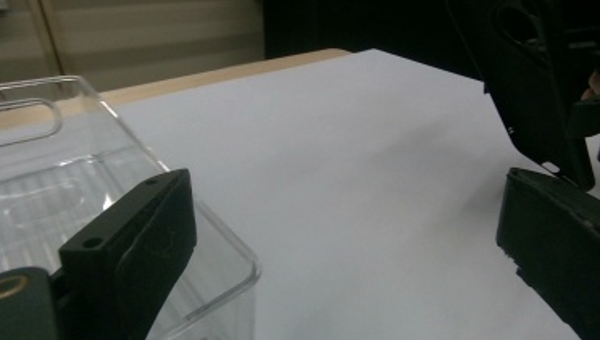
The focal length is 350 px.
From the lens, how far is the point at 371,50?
685 millimetres

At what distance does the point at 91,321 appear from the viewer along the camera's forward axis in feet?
0.205

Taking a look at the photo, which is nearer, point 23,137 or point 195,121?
point 23,137

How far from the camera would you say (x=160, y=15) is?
59.02 inches

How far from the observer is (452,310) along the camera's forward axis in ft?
0.674

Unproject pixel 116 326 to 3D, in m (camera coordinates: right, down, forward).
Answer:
(-0.032, 0.028, 0.063)

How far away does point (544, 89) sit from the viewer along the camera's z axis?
0.213m

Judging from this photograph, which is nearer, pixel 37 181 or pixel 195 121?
pixel 37 181

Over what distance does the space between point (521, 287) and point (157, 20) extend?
1647mm

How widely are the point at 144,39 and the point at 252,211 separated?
1496 millimetres

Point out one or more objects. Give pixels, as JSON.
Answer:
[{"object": "clear plastic tray", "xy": [66, 170]}]

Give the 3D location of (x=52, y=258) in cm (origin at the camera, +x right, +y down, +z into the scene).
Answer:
(-15.4, 5.5, 22.3)

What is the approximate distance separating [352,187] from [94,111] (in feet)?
0.695

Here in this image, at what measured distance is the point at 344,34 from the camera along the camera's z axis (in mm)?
1473

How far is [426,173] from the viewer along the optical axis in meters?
0.332

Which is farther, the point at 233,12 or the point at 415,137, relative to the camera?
the point at 233,12

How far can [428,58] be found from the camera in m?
1.192

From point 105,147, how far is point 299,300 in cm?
19.2
